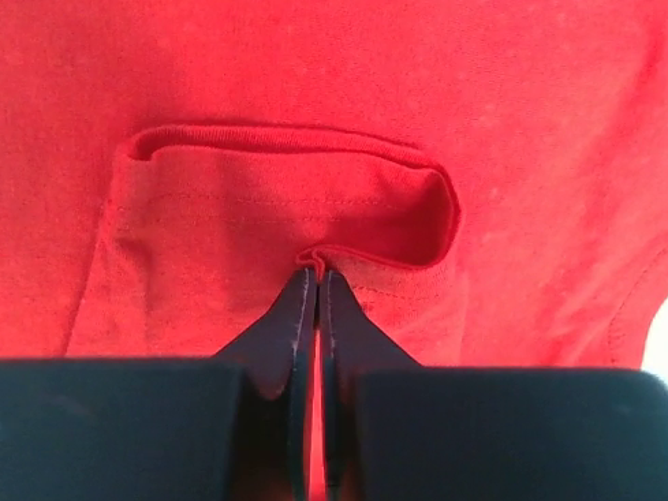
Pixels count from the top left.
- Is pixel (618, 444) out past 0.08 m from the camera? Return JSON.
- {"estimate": false}
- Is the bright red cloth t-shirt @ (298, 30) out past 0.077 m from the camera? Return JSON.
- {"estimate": true}
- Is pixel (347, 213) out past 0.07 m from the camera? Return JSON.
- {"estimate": true}
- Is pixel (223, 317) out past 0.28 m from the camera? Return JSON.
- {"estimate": false}
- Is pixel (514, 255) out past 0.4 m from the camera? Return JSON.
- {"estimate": false}
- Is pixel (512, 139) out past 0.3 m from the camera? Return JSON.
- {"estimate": false}
